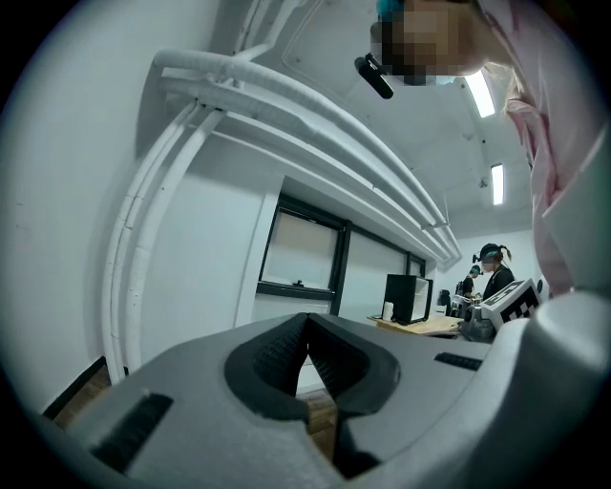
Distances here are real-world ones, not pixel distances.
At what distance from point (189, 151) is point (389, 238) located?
236.9 cm

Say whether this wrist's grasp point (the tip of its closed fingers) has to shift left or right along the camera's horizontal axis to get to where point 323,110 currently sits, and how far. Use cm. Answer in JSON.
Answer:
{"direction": "right", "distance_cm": 9.7}

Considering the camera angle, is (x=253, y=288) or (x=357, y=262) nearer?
(x=253, y=288)

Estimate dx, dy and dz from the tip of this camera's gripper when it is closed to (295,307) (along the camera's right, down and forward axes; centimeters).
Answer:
(-10.4, 57.3, 122.5)

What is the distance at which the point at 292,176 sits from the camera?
1110 millimetres

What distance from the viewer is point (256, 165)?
97.8 cm

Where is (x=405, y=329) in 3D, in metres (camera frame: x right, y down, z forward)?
(0.845, 0.736, 0.963)

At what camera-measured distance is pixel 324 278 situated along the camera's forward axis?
153.5cm

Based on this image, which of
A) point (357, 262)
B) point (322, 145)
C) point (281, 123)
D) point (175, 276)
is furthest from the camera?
point (357, 262)

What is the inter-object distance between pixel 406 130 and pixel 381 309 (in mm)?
2767

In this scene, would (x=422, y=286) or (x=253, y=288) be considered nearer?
(x=253, y=288)

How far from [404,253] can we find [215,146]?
120.77 inches

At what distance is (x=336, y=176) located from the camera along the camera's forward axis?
4.275ft

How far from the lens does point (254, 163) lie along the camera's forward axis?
0.97 m

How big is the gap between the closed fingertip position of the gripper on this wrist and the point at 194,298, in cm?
94.9

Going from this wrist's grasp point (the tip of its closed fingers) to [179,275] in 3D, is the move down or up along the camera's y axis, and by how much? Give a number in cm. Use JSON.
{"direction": "down", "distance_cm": 14.1}

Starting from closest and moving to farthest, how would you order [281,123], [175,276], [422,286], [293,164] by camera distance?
[175,276] < [281,123] < [293,164] < [422,286]

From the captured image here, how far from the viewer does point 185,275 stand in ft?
2.31

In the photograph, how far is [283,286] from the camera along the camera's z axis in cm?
126.9

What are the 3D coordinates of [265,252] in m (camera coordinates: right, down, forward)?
(-0.345, 0.084, 1.236)

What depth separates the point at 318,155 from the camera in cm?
110.6

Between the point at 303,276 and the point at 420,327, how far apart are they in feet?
4.14

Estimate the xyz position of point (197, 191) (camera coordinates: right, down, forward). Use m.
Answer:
(-0.698, -0.334, 0.773)

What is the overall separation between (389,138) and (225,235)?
261.8 cm

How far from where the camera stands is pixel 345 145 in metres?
0.94

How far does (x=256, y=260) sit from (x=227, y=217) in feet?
1.11

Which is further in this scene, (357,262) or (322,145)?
(357,262)
